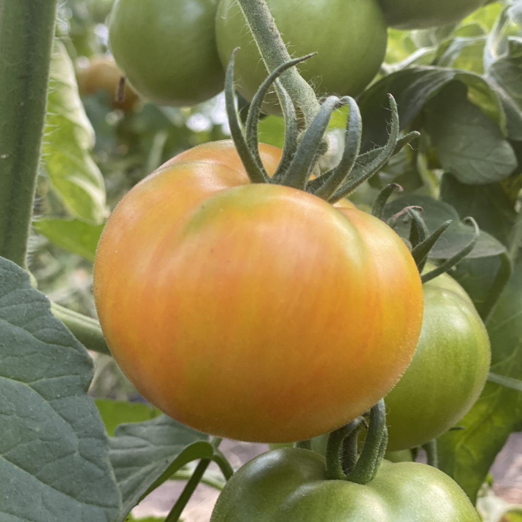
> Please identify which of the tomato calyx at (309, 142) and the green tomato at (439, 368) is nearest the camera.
tomato calyx
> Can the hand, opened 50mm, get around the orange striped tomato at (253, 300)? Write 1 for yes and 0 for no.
0
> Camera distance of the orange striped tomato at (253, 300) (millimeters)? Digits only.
191
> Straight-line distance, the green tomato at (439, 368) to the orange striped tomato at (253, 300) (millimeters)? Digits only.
104
